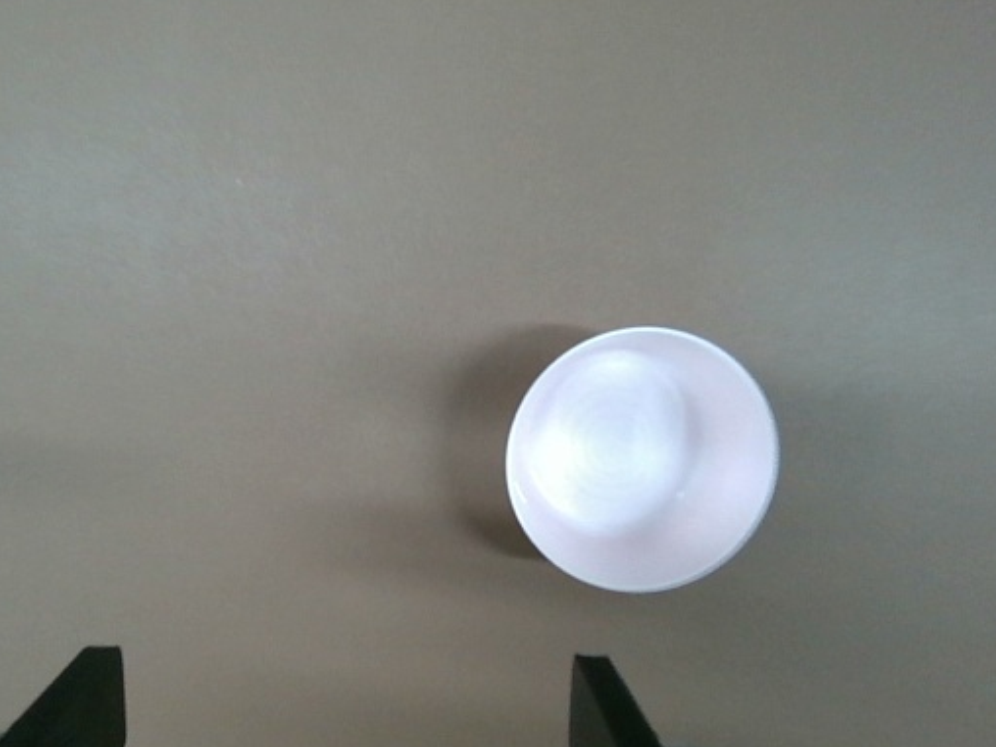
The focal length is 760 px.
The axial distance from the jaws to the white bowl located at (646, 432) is 21 cm.
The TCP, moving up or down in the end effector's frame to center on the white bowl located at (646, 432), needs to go 3 cm up.
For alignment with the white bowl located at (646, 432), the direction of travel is right.
